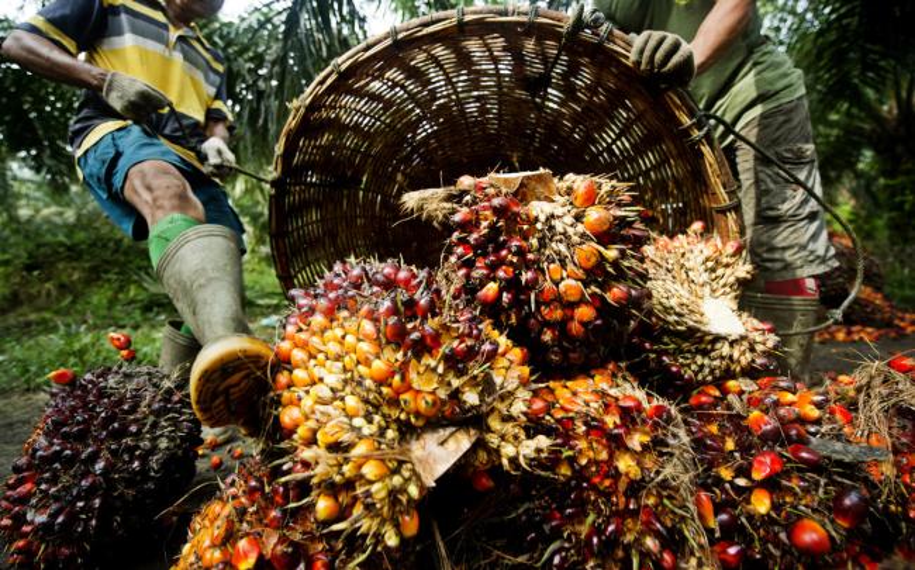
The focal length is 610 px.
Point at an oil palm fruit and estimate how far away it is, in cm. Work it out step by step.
Position in the image: (379, 394)
Endpoints: (339, 552), (413, 268)
Apparent span = sqrt((413 - 339)^2 + (552 - 268)^2) = 293 px
Actual span: about 36.0 cm
Distance from the camera = focal length * actual span / apparent span = 610 * 36.0 / 293 = 74.9 cm
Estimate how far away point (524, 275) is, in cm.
95.2
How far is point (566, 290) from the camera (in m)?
0.92
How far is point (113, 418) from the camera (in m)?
1.02
